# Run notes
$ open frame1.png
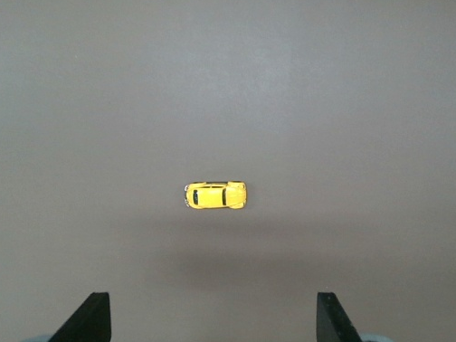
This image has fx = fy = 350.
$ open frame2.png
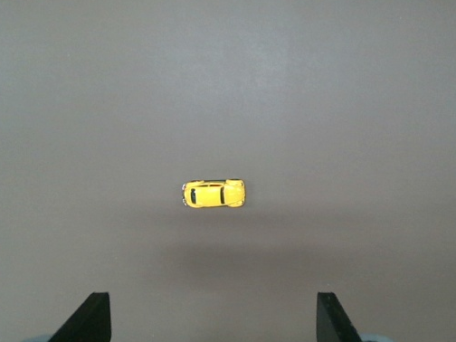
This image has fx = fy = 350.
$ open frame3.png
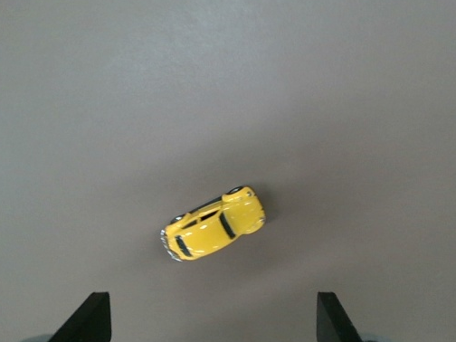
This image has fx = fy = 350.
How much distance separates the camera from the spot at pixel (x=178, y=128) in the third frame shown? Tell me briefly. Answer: Maybe 14.0 inches.
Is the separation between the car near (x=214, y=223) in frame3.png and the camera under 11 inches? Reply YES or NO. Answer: NO
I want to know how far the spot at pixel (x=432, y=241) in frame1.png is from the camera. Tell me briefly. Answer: Close to 24.5 inches.
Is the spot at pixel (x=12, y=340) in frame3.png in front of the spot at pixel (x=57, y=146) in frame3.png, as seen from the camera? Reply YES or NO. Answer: NO
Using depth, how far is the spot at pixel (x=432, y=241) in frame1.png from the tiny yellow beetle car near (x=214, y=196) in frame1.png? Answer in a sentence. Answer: That's roughly 15.7 inches.
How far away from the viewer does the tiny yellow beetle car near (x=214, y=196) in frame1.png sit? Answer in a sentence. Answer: The tiny yellow beetle car near (x=214, y=196) in frame1.png sits about 23.8 inches away.
